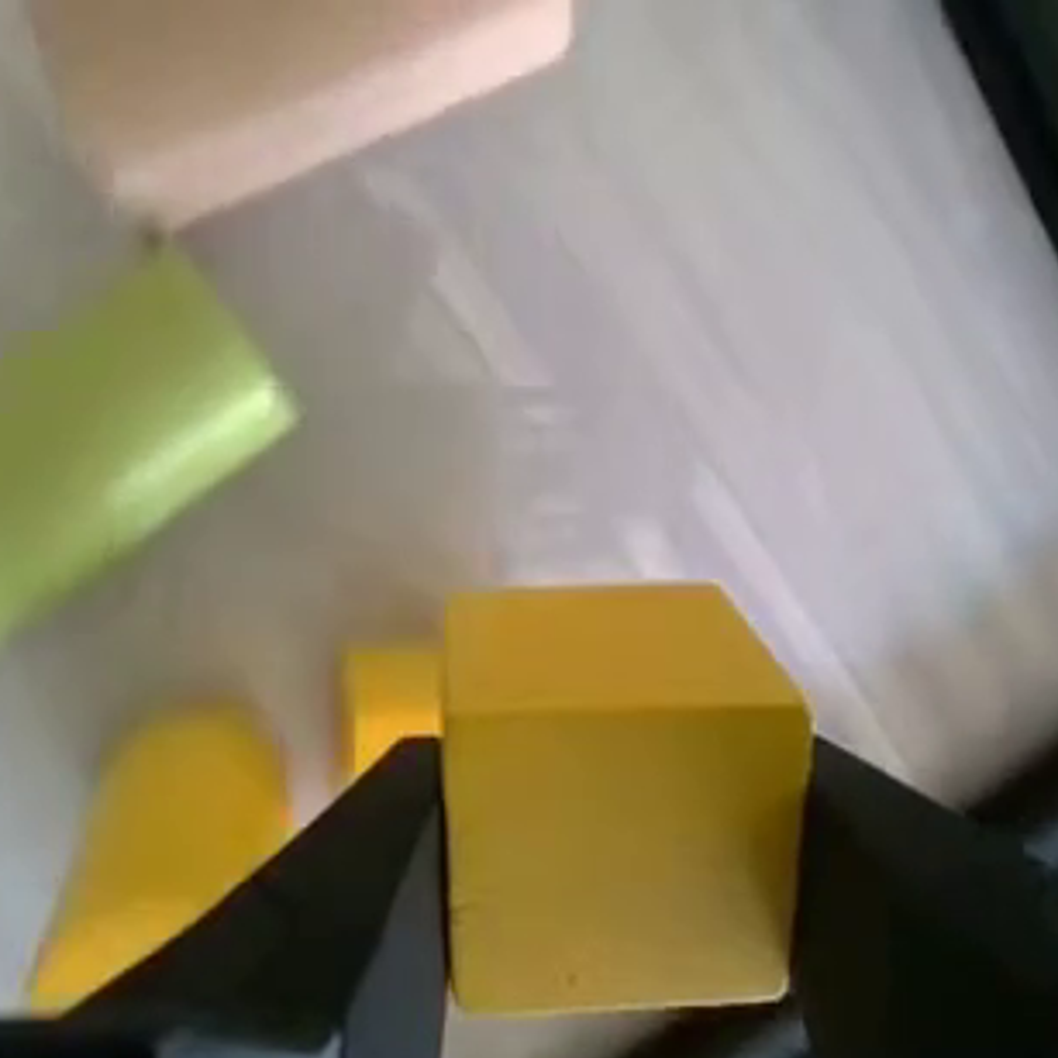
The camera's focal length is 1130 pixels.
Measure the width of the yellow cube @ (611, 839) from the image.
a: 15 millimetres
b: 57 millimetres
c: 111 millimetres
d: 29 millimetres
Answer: d
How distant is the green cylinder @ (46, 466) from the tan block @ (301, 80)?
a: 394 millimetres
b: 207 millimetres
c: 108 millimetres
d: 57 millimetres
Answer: d
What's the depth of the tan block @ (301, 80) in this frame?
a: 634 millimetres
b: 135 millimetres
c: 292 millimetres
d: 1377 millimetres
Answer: b
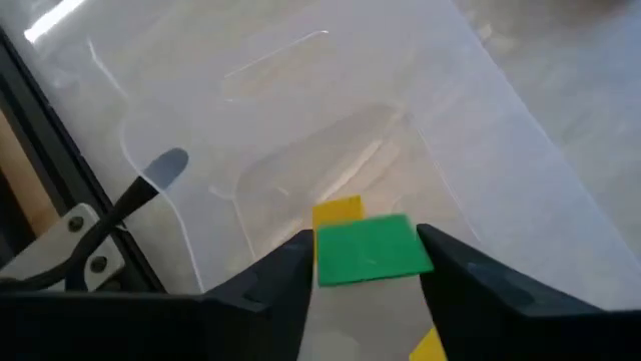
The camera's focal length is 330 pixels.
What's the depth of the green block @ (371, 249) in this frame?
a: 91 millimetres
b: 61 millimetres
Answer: a
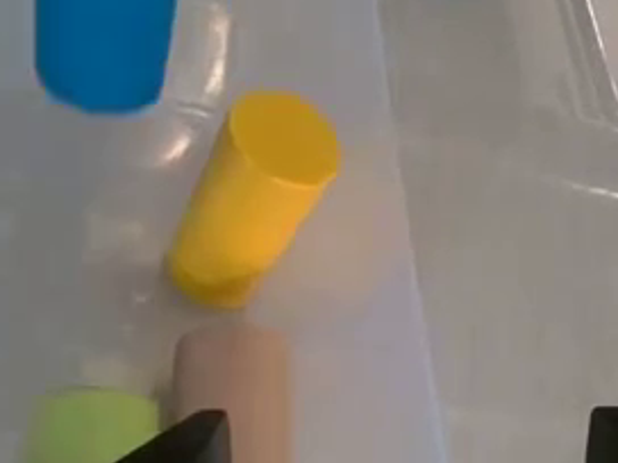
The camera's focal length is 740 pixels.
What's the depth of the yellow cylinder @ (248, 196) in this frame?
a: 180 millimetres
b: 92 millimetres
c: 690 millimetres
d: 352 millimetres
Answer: a
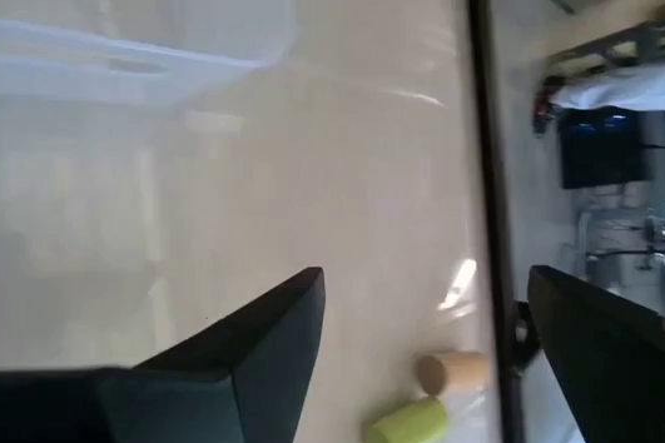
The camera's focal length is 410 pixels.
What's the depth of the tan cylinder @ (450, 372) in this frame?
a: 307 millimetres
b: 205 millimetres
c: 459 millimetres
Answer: a
